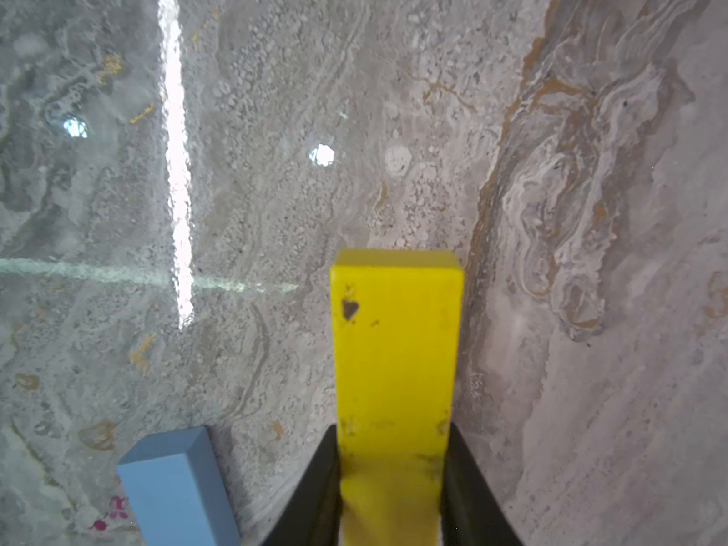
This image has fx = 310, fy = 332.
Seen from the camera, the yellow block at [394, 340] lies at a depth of 6.8 cm.
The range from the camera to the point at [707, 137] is 11.0 cm.
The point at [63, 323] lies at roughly 13.1 cm from the camera.
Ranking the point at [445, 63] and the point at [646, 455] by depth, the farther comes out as the point at [646, 455].
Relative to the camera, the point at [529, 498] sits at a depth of 14.7 cm.
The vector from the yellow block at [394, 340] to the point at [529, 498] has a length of 14.2 cm.
